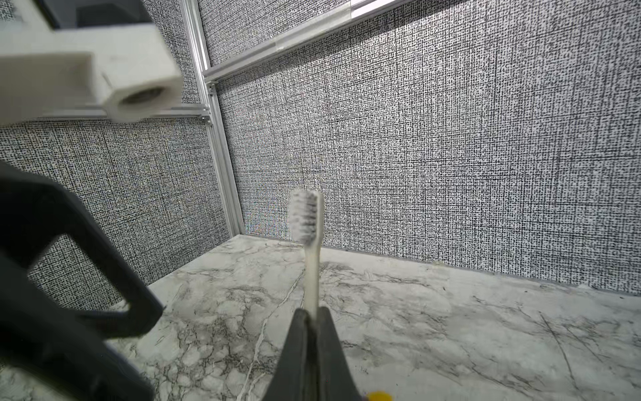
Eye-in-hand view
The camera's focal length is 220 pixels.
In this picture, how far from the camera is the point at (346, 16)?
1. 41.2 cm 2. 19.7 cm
1

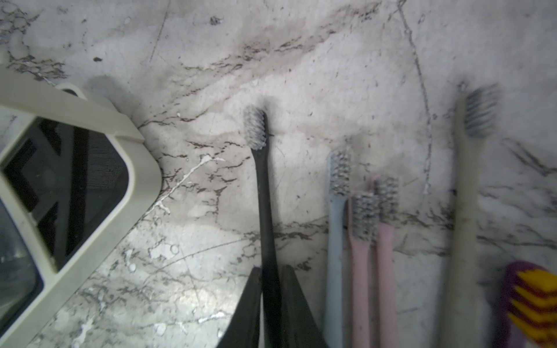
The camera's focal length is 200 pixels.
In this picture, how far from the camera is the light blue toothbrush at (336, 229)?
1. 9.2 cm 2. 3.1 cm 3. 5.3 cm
1

